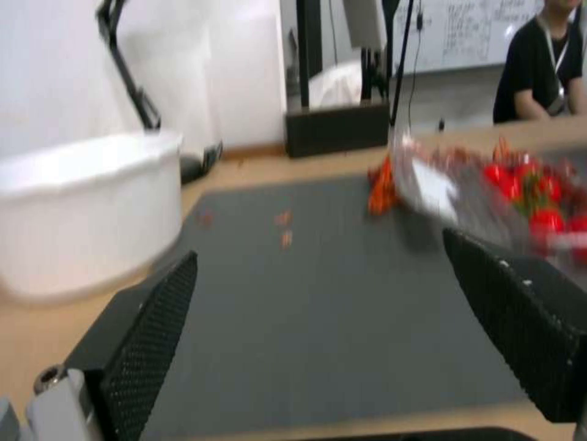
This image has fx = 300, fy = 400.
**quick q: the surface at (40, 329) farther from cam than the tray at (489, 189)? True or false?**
False

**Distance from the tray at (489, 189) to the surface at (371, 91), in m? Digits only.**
1.843

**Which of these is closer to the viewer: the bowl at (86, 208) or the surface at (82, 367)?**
surface at (82, 367)

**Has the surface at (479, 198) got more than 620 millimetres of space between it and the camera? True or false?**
False

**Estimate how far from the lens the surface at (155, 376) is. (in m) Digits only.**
0.090

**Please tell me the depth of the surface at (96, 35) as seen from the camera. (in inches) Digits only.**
27.1

